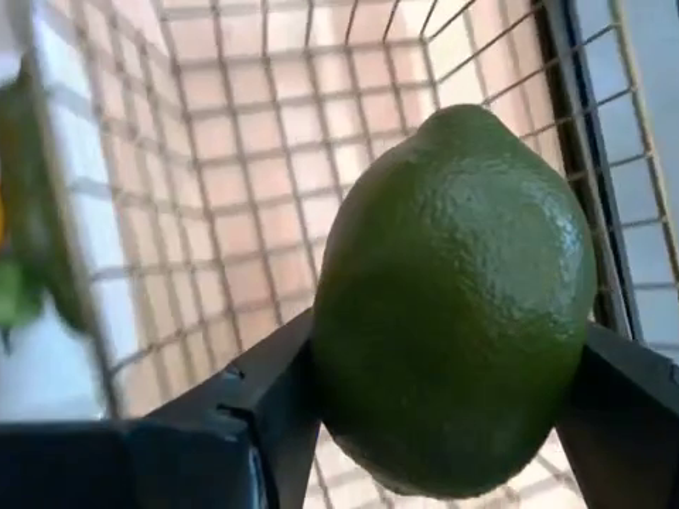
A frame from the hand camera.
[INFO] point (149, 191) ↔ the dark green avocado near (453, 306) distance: 0.234 m
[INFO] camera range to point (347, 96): 0.285 m
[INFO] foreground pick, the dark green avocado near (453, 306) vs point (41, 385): the dark green avocado near (453, 306)
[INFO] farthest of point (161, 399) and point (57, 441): point (161, 399)
